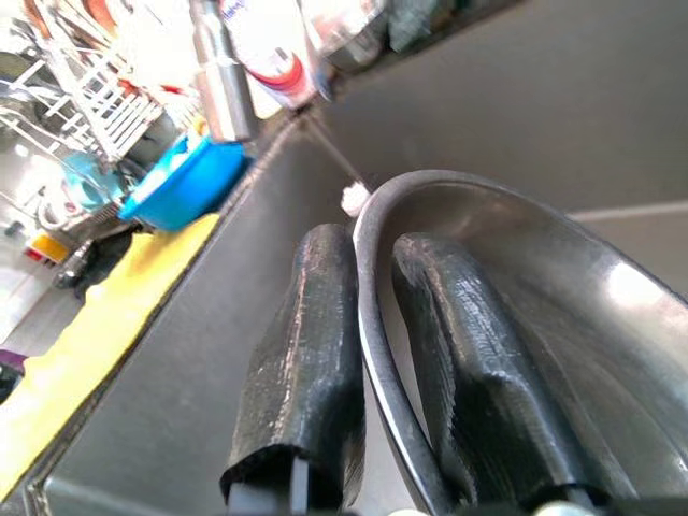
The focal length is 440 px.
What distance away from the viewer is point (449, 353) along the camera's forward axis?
0.065 m

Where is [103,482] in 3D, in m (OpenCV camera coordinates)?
(-0.183, 0.175, 0.326)

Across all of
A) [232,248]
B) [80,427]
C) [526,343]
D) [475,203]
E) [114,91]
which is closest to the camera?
[526,343]

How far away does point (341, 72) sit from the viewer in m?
0.419

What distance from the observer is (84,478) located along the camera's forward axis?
321 millimetres

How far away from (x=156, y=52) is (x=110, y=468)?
47.9 centimetres

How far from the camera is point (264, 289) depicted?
41.9 centimetres

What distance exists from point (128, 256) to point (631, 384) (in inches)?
21.42

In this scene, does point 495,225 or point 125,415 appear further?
point 125,415

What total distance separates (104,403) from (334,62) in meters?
0.355

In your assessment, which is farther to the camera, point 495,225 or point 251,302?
point 251,302

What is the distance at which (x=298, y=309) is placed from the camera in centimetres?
6.9

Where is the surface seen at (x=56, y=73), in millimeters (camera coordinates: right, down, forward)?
(-323, -200, 482)

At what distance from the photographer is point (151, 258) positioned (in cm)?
47.4

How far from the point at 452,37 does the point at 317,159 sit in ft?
0.630

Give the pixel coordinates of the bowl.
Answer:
[538,323]

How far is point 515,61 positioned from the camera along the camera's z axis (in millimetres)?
305

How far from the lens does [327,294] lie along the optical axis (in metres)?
0.072
